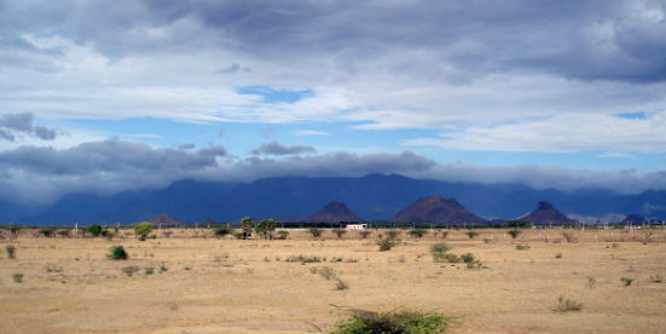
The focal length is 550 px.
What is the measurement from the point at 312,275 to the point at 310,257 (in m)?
11.2

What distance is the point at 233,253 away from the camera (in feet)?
138

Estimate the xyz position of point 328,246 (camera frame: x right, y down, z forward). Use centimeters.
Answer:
(-47, 769, 5334)

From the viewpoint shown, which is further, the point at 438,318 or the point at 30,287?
the point at 30,287

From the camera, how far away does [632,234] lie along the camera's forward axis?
72.6 metres

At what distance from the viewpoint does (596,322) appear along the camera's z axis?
14934 millimetres

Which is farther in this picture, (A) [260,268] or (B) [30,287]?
(A) [260,268]

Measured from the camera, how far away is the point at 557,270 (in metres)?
27.9

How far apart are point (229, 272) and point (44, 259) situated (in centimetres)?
1433

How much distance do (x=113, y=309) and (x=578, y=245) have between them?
4395 cm

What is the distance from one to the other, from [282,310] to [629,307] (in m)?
10.8

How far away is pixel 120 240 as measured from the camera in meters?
62.6

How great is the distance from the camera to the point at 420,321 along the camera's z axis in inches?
461

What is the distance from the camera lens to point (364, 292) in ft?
68.5

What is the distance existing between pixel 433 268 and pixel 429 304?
11805mm

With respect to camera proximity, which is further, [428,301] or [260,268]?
[260,268]

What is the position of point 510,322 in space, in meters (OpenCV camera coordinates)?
(4.88, 4.27, 15.10)

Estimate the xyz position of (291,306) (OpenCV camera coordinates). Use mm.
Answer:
(-1350, 4590, 18059)

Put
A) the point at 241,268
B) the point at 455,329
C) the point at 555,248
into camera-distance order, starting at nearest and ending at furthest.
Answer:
the point at 455,329 → the point at 241,268 → the point at 555,248

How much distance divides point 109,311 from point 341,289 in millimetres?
8441

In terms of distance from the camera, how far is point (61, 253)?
131 feet

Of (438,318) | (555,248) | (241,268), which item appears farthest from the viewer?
(555,248)

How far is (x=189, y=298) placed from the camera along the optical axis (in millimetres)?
19672
